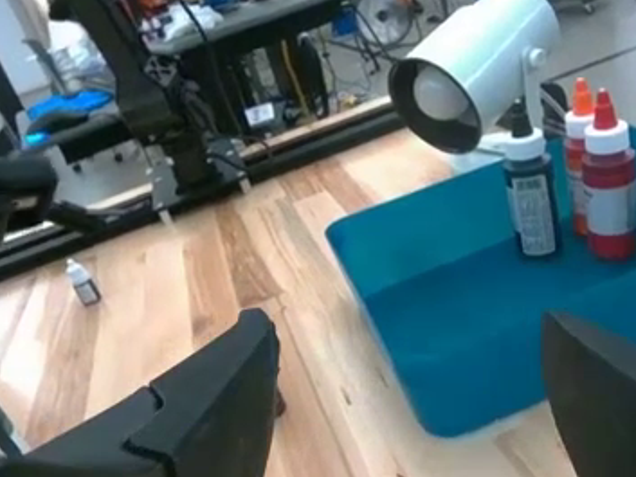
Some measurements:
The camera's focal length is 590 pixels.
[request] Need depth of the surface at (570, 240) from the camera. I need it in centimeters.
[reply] Approximately 44.3 centimeters.
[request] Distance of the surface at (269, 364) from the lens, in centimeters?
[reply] That's 9.4 centimeters.
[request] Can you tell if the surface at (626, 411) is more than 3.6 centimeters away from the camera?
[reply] yes
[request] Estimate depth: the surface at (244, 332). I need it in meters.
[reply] I'd say 0.097 meters.
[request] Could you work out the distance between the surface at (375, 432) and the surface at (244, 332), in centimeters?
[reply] approx 26.8 centimeters
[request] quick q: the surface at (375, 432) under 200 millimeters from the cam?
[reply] no
